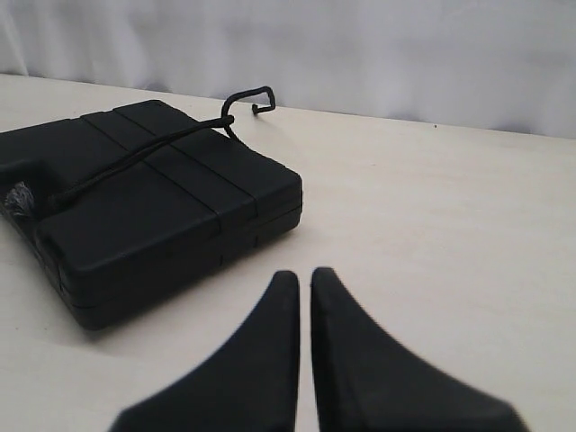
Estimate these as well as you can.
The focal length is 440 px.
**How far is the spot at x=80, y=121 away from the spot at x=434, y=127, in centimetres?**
approximately 49.8cm

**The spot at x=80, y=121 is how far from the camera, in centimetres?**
approximately 48.3cm

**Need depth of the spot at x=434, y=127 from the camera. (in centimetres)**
approximately 69.2cm

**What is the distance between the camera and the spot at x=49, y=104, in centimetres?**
approximately 66.6cm

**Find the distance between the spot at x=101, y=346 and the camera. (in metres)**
approximately 0.316m

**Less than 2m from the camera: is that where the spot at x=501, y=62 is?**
yes

